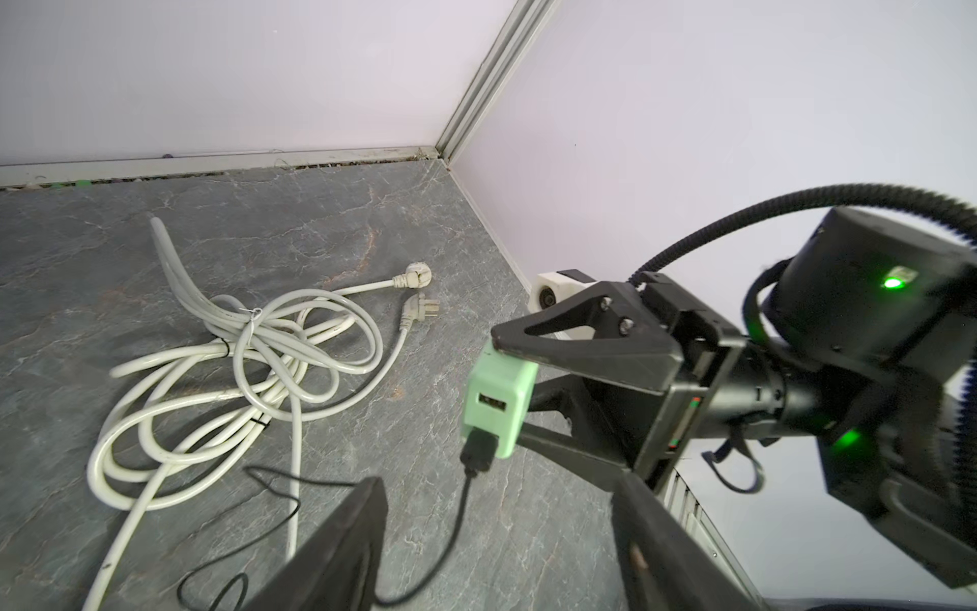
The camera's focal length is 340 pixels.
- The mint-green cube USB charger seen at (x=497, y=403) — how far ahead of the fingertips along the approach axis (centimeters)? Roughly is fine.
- 5 centimeters more.
